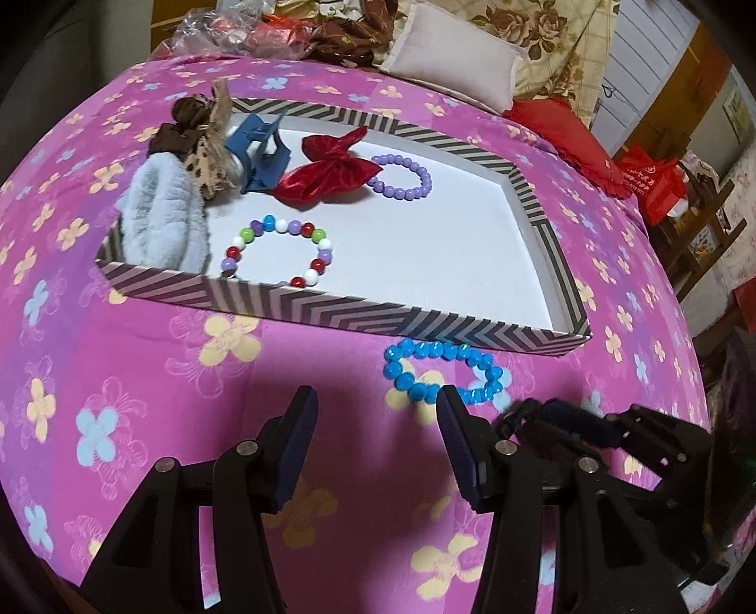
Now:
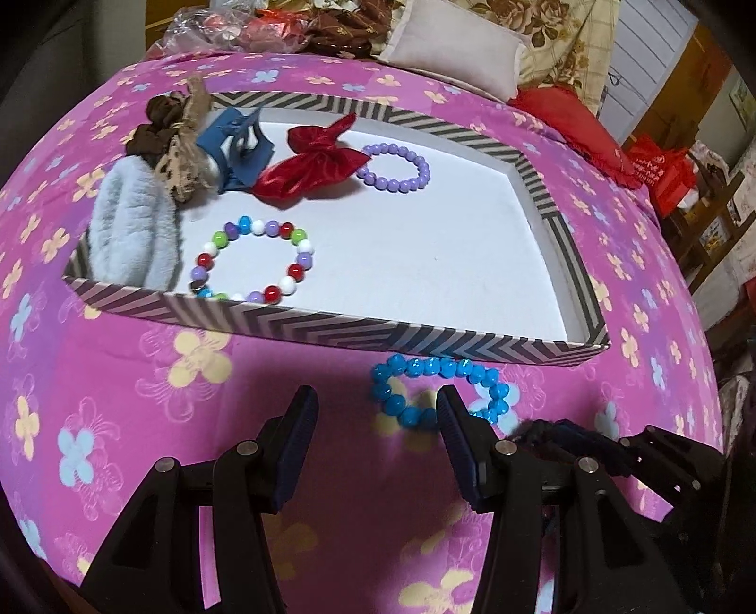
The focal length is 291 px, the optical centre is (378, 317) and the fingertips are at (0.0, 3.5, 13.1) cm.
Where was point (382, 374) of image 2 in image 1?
[394, 354]
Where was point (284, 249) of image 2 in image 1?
[305, 246]
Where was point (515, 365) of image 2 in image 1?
[507, 352]
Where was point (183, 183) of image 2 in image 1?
[213, 182]
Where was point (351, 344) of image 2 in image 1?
[368, 327]
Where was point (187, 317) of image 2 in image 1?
[223, 300]
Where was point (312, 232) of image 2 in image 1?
[331, 232]
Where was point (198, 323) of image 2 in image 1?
[231, 307]
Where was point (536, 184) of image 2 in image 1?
[528, 195]
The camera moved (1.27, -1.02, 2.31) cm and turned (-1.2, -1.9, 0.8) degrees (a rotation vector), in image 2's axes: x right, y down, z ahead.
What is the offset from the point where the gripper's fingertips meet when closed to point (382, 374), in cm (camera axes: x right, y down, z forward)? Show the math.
Match in image 1: (394, 354)
Lens distortion: small
With the camera's turn undone = (394, 354) rotated by (1.2, 1.9, -0.8) degrees = (404, 348)
Parallax in y = 348 − 374 = -26 px
Pixels from centre = 348 − 317 = 31 px
Depth = (focal length × move down − pixels from centre × move ahead) ÷ parallax = (291 × (-1.02) − 31 × 2.31) ÷ (-26) = (-296.82 − 71.61) ÷ (-26) = -368.43 ÷ (-26) = 14.2 cm
Right of the camera = (x − centre x) × depth ÷ focal length = (382 − 378) × 14.2 ÷ 291 = 0.2 cm
Down from the camera = (y − centre y) × depth ÷ focal length = (374 − 317) × 14.2 ÷ 291 = 2.8 cm
Offset = (right, down, depth) − fingertips = (0.2, 2.8, 14.2) − (0.0, 3.5, 13.1) = (0.2, -0.7, 1.1) cm
If I closed now, would that point be between the fingertips? maybe
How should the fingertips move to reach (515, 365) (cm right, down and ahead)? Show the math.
Match in image 1: (507, 352)
Lens distortion: small
With the camera's turn undone = (507, 352) rotated by (1.2, 1.9, -0.8) degrees = (519, 344)
Parallax in y = 344 − 365 = -21 px
Pixels from centre = 344 − 317 = 27 px
Depth = (focal length × move down − pixels from centre × move ahead) ÷ parallax = (291 × (-1.02) − 27 × 2.31) ÷ (-21) = (-296.82 − 62.37) ÷ (-21) = -359.19 ÷ (-21) = 17.1 cm
Right of the camera ≈ 8.8 cm
Down from the camera ≈ 3.1 cm
Offset = (right, down, depth) − fingertips = (8.8, 3.1, 17.1) − (0.0, 3.5, 13.1) = (8.8, -0.4, 4.0) cm
If I closed now, would that point be between the fingertips? no
